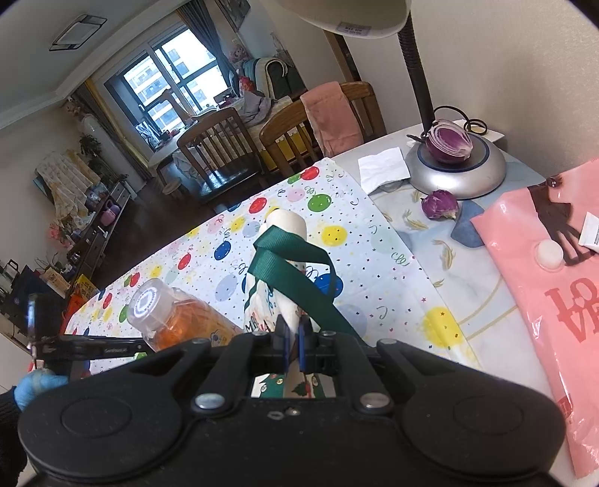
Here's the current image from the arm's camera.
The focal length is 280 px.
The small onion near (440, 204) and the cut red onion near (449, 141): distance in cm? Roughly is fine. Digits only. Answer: 10
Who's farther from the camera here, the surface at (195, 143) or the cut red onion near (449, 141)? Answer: surface at (195, 143)
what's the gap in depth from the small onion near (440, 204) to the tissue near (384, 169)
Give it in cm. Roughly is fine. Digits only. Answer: 11
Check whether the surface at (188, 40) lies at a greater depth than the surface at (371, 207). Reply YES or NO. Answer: YES
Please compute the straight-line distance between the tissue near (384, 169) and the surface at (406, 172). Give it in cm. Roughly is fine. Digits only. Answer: 4
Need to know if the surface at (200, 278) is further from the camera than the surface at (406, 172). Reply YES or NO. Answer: YES
